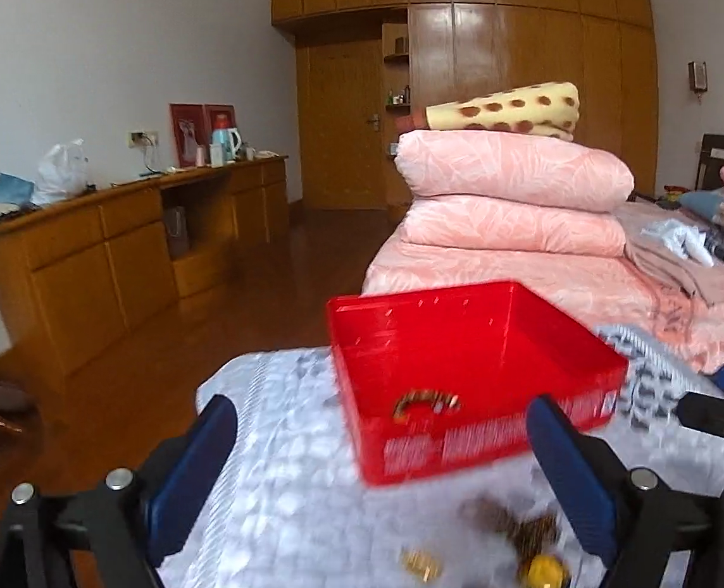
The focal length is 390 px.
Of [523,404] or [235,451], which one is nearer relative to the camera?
[523,404]

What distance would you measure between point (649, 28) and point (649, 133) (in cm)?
107.3

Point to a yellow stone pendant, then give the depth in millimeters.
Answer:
(543, 571), 177 millimeters

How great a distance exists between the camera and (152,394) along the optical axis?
3.766ft

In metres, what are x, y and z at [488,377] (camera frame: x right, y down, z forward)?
(0.136, 0.091, 0.399)

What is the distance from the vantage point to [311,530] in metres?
0.236

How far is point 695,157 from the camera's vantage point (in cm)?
201.6

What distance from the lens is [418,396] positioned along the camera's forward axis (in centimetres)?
36.6

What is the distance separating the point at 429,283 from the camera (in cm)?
84.1

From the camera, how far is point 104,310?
1.324 metres

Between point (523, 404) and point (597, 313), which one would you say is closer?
point (523, 404)

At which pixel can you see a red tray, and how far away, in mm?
(507,439), 274 mm

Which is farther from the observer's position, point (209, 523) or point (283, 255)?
point (283, 255)

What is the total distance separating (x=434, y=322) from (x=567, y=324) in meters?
0.167

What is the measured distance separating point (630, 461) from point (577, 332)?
0.151 m

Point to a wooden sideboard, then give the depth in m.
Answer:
(128, 262), 1.435 m

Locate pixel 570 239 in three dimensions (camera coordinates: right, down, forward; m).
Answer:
(0.548, -0.146, 0.917)

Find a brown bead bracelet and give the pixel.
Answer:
(426,405)

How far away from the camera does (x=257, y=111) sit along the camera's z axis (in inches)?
124.28

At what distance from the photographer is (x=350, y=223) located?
3.445 meters

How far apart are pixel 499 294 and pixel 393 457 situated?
0.978 ft
